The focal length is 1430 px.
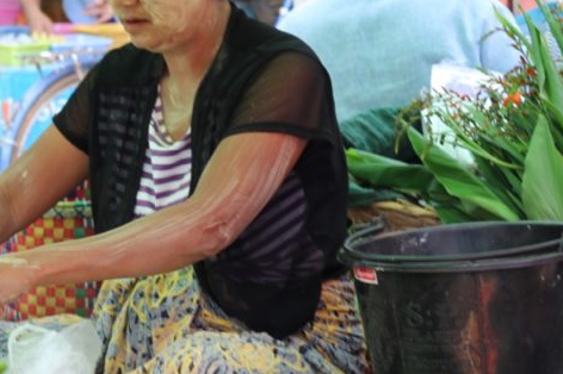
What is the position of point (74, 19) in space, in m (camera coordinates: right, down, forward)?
(-1.05, -0.85, 7.24)

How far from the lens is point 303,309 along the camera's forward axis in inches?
114

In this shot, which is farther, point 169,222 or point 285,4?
point 285,4

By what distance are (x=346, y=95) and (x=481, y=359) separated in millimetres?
1612

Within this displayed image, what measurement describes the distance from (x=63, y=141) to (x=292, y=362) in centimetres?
82

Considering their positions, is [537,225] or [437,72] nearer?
[537,225]

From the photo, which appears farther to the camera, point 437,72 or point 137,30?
point 437,72

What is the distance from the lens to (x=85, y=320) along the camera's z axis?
10.2ft

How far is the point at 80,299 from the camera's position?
3.62 meters

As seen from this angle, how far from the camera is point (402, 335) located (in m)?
2.64

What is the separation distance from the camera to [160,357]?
281 centimetres

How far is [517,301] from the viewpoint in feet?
8.49

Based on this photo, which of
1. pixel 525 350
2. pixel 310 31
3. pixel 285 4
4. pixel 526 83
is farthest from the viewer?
pixel 285 4

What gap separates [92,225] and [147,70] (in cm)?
72

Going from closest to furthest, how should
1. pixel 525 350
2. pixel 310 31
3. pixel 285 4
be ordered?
pixel 525 350 → pixel 310 31 → pixel 285 4

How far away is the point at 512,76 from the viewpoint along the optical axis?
316cm

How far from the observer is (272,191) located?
278cm

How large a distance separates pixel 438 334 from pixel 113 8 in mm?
958

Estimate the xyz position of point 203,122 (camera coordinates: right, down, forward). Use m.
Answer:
(-0.16, -0.13, 2.91)

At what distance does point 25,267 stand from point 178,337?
41 cm

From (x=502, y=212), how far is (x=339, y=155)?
14.9 inches

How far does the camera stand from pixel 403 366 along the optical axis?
8.74 ft

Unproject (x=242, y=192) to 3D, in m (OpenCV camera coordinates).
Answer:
(-0.07, 0.01, 2.73)
